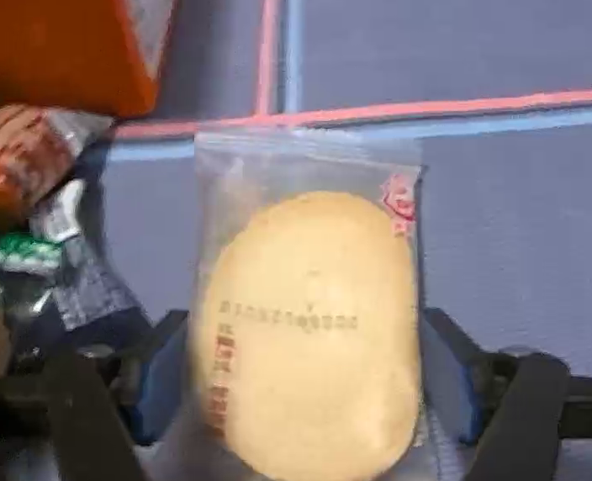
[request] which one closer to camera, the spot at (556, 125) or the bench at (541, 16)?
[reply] spot at (556, 125)
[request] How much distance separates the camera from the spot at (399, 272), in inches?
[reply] 5.6
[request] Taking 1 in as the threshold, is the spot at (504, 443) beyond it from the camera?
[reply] yes
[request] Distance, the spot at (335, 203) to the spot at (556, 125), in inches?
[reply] 4.3
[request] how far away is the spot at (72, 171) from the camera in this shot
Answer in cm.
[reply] 21.8
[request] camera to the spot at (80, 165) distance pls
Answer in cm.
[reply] 22.0
